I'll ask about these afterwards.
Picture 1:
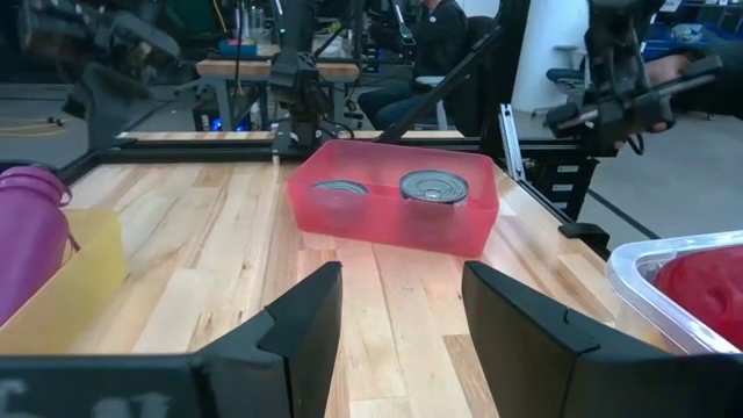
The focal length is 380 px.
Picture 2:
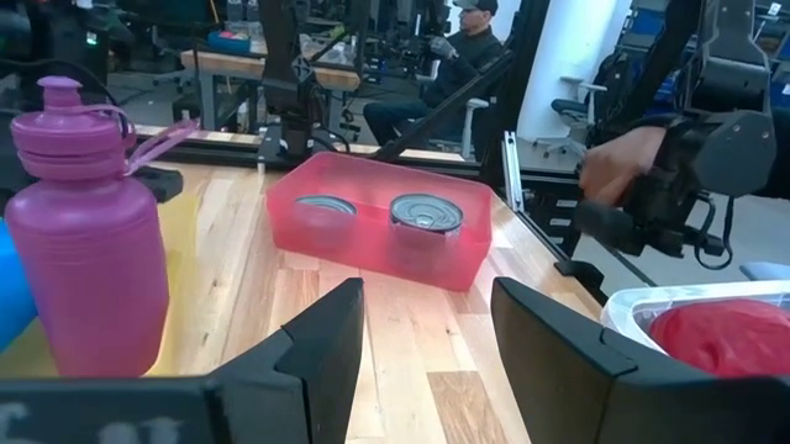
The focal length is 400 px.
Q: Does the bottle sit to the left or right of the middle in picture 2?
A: Left.
